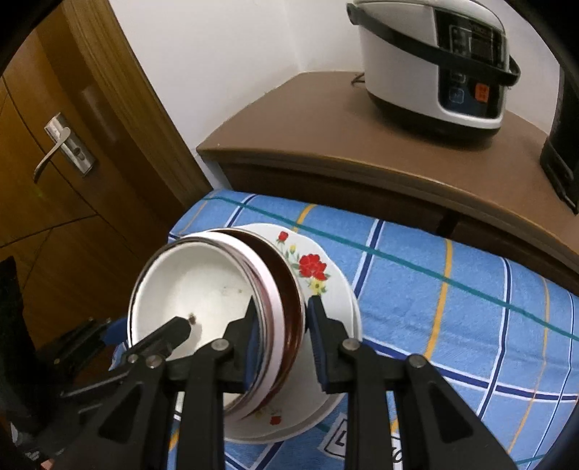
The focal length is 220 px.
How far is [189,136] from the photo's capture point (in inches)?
11.61

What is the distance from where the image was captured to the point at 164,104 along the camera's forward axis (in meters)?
0.230

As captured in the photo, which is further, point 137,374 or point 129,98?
point 129,98

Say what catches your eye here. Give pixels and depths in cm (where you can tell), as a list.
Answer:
- white rice cooker (434,62)
- floral plate (314,267): 16.7 cm
- metal handle (55,150)
- brown-banded bowl (289,307): 11.0 cm
- top bowl (202,285): 16.3 cm
- blue checked cloth (452,288): 15.2 cm

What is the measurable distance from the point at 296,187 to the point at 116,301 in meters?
0.513

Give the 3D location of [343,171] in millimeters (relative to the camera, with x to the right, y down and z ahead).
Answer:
(66, -81, 224)

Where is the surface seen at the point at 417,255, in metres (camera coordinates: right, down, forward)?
(0.125, 0.008, 0.179)

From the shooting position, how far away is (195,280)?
161 millimetres

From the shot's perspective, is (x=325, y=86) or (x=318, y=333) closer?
(x=318, y=333)

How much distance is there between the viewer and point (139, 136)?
0.732ft

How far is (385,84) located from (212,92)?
0.270 metres

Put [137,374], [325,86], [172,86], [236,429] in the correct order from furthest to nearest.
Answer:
[325,86] → [172,86] → [236,429] → [137,374]

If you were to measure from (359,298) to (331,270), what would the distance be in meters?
0.043

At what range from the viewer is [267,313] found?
10.1 cm

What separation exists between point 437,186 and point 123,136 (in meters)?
0.389

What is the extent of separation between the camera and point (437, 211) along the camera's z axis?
7.65 inches

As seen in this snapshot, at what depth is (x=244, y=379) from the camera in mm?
66

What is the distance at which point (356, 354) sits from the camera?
7.3cm
